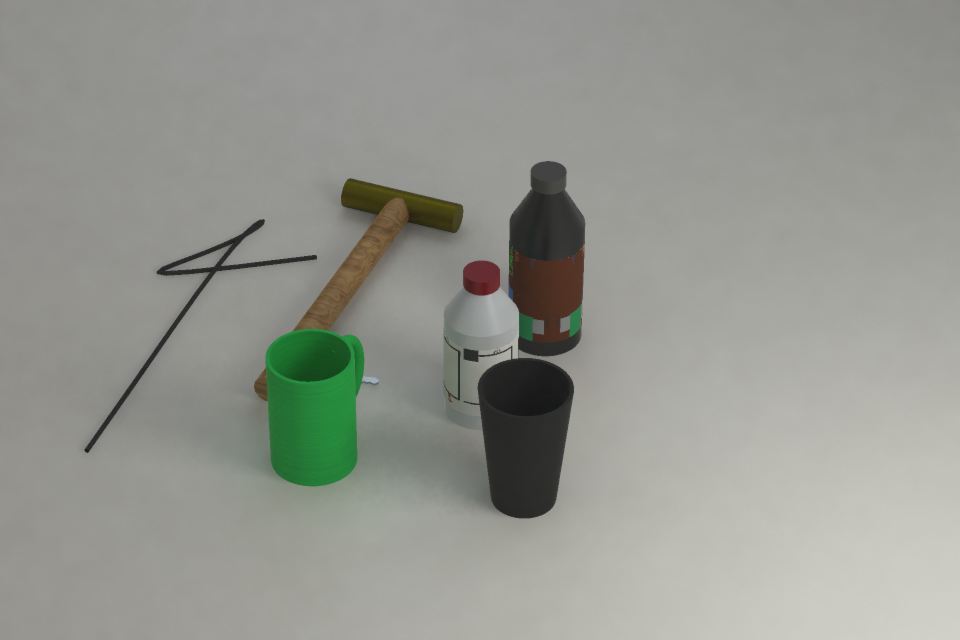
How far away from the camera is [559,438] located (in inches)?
86.25

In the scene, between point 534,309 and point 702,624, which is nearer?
point 702,624

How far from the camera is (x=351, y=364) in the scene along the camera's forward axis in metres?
2.220

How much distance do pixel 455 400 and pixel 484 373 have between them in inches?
4.61

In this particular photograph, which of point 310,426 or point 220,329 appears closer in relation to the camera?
point 310,426

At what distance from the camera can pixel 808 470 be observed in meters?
2.284

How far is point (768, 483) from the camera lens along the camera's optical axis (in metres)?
2.271

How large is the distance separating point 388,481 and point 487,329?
0.147 metres

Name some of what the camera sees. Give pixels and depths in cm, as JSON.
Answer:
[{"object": "cup", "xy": [524, 433], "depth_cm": 216.9}, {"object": "hammer", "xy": [371, 246], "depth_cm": 248.5}]

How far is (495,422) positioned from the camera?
2173mm

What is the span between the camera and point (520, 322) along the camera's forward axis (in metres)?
2.389

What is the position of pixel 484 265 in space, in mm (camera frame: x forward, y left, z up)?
(2267, -4, 44)

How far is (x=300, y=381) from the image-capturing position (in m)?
2.203

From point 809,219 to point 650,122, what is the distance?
0.690 ft

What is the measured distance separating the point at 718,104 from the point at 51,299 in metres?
0.686

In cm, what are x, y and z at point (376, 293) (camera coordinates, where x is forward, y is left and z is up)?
(247.1, 9.1, 2.3)

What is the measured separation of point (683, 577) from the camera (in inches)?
85.92

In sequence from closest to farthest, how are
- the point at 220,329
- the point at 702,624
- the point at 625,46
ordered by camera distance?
the point at 702,624 < the point at 220,329 < the point at 625,46
